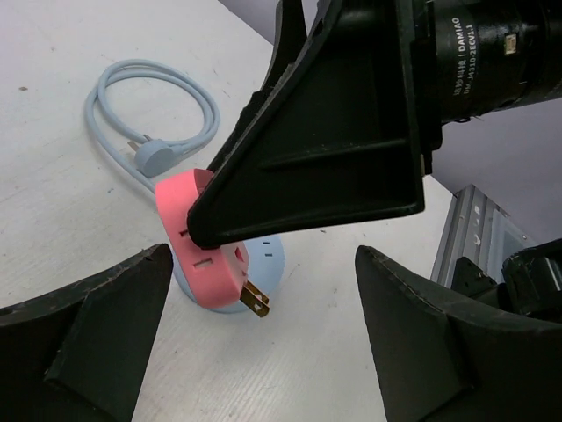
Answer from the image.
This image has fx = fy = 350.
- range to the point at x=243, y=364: 291 mm
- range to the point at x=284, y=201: 121 mm
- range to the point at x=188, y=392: 262 mm
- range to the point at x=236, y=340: 299 mm
